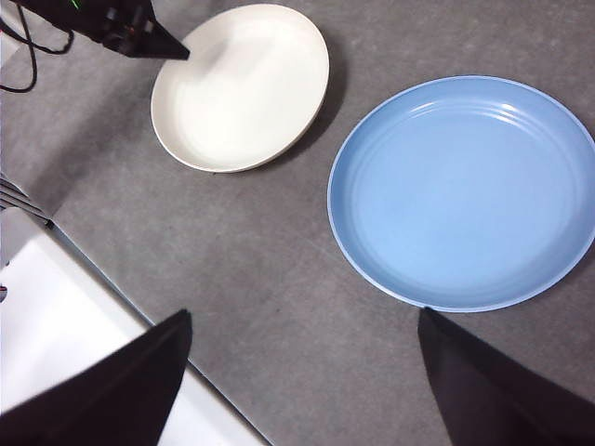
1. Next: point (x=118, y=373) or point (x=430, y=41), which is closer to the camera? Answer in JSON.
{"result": "point (x=118, y=373)"}
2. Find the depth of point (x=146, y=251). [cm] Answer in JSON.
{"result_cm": 42.8}
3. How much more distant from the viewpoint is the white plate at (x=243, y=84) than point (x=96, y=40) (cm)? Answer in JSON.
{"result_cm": 6.3}
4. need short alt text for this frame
Wrist camera view of a blue plate and a smaller white plate on a dark grey surface.
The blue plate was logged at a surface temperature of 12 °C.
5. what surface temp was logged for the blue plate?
The blue plate was logged at 12 °C.
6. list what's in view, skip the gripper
blue plate, white plate, grey surface, white ledge, black cable
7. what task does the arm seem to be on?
It looks like a tabletop handling task involving the plates, but the exact goal isn't clear.
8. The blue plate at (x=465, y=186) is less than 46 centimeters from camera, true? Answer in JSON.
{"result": true}
